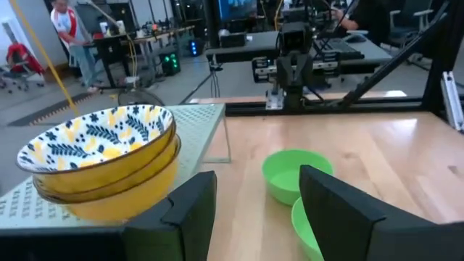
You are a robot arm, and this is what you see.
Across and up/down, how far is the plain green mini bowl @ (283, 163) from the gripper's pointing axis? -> 84 millimetres to the right, 156 millimetres down
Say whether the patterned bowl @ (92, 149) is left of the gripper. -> yes
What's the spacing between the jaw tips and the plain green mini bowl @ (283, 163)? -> approx. 359 millimetres
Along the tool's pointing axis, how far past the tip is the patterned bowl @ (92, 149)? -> approx. 122 millimetres
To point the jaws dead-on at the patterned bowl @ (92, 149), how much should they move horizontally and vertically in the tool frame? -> 156 millimetres to the left, 43 millimetres down
